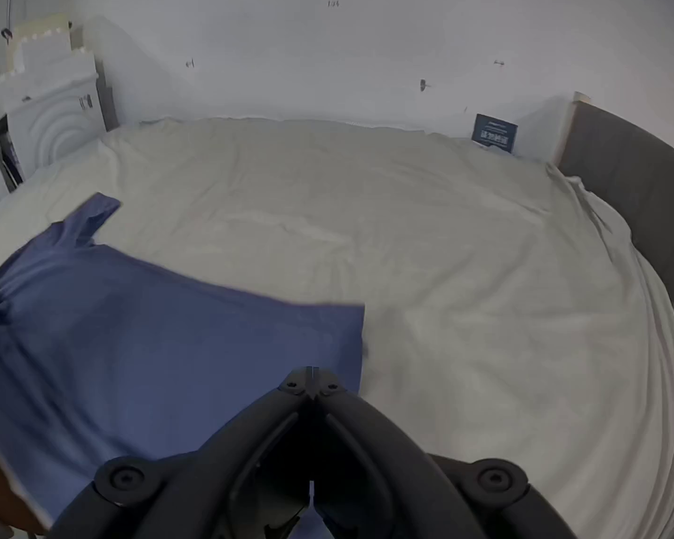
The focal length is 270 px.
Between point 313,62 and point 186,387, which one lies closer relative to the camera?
point 186,387

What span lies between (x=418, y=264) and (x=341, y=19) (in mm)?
913

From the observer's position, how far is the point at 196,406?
0.190 m

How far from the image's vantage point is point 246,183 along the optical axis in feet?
1.487

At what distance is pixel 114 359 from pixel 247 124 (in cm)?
81.9

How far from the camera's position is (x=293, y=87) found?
85.2 centimetres

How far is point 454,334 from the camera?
26.0cm

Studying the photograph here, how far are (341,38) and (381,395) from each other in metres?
1.033

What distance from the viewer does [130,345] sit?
216mm

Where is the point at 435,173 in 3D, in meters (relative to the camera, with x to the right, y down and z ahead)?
(0.208, -0.196, 0.514)

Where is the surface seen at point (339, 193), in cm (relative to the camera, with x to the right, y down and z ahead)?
(0.5, -12.7, 43.8)

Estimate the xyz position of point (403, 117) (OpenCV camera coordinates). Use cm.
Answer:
(25.5, -55.5, 86.9)

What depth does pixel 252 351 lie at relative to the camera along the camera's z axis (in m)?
0.234

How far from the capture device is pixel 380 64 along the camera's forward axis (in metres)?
0.749

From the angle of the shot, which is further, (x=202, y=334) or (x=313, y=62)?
(x=313, y=62)

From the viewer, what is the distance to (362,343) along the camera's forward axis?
25.0 centimetres

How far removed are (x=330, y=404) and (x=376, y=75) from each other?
3.350ft

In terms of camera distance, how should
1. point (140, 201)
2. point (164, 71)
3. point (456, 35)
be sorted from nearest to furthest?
point (140, 201) < point (456, 35) < point (164, 71)

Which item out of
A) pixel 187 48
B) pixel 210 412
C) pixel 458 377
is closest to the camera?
pixel 210 412

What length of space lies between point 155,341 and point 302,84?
0.988 meters

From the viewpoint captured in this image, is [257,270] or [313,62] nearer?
[257,270]

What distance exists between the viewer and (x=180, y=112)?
0.965 m

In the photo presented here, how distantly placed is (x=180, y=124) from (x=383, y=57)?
800 mm
